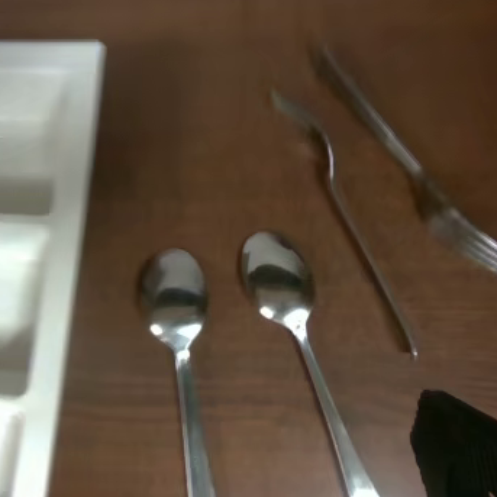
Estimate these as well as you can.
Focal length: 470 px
How should I move — left/right, up/down — so the gripper aims at the thin steel handle at [199, 481]? Report lengths in cm. Round it. right: 1 centimeter, down: 18 centimeters
Guess how far the thin steel handle at [199, 481] is from the lens. Report lengths in cm. Round it. 28 centimeters
